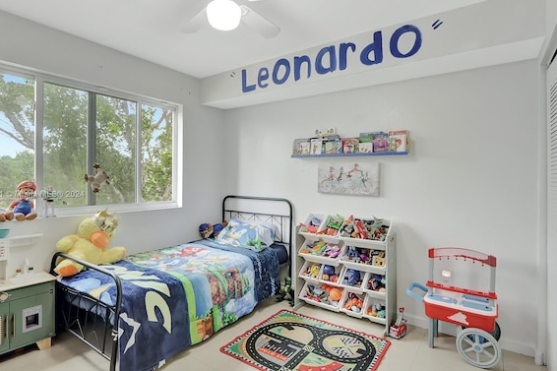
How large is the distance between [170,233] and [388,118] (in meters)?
2.66

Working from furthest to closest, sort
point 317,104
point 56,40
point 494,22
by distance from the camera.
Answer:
point 317,104, point 56,40, point 494,22

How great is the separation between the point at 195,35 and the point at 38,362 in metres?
2.84

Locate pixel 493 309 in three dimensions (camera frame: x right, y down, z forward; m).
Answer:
(1.56, 0.90, 2.25)

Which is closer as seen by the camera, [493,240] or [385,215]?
[493,240]

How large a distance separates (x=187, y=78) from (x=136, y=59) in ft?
2.11

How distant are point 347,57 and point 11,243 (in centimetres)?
312

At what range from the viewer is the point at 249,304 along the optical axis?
295cm

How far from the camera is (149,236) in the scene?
3.34 meters

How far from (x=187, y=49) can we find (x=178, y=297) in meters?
2.27

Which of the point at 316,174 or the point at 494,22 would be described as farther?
the point at 316,174

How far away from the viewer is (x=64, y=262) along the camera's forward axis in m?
2.44

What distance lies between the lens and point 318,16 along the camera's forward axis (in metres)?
2.40

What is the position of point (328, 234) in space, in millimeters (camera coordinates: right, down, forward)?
(496, 495, 3096)

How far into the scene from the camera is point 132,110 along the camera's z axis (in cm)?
334

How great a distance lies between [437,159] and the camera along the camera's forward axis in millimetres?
2778

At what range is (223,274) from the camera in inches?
107

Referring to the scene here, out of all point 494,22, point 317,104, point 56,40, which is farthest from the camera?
point 317,104

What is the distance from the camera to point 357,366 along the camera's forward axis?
2210 mm

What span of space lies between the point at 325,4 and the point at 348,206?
73.0 inches

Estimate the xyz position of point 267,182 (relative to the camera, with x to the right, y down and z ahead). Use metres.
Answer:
(-0.14, -0.03, 3.84)

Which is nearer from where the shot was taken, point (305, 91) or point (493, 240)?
point (493, 240)

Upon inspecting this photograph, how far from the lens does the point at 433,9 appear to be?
2317 mm
